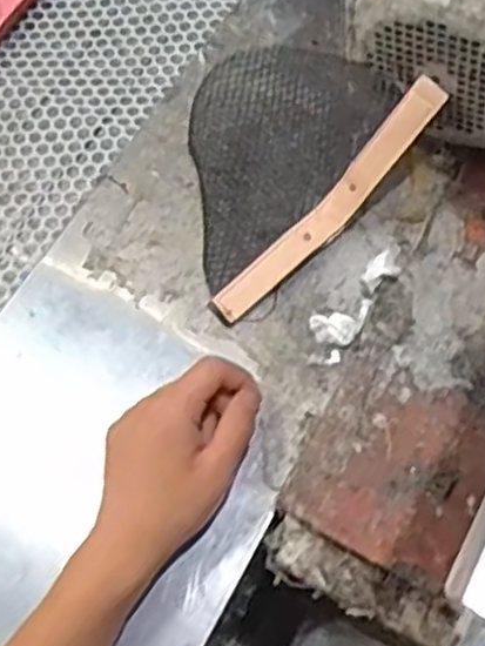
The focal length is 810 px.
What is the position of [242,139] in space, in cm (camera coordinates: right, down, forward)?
(0.0, -14.3, 61.8)

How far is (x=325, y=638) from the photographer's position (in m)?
0.57

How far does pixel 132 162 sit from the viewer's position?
0.65 metres

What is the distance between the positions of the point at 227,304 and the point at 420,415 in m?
0.16

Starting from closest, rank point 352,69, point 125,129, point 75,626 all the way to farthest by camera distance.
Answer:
point 75,626
point 352,69
point 125,129

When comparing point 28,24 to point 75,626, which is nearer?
point 75,626

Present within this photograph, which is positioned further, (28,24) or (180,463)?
(28,24)

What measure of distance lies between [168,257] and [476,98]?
0.25 m

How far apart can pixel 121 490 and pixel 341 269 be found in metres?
0.22

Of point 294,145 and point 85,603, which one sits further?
point 294,145

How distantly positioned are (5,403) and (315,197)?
0.860ft

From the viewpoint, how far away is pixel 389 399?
52.4cm

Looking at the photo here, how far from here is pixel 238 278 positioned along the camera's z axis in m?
0.59

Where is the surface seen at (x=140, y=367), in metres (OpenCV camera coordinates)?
(-0.071, 0.030, 0.579)

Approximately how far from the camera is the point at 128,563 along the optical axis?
0.48m

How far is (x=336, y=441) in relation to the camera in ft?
1.70

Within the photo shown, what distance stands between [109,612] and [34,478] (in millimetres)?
120

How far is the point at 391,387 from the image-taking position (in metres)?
0.53

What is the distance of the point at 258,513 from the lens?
1.727 ft

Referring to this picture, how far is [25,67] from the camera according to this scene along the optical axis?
73.6cm

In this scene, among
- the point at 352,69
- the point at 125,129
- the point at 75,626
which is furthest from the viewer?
the point at 125,129

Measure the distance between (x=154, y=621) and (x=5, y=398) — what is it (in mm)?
181

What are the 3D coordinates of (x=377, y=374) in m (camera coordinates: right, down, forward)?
(0.089, 0.033, 0.532)
